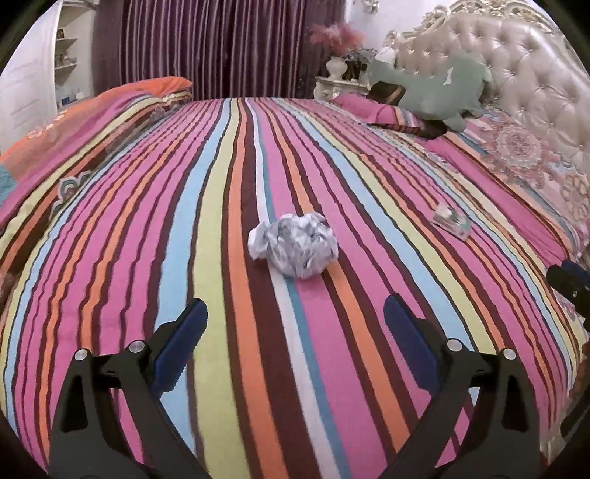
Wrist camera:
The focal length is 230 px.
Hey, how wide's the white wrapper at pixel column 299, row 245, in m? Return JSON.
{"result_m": 0.074}
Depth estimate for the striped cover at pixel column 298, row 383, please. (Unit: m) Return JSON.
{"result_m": 0.148}
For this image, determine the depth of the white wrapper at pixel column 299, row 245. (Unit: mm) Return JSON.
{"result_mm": 189}
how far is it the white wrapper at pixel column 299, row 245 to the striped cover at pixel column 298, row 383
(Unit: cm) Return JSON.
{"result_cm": 11.2}
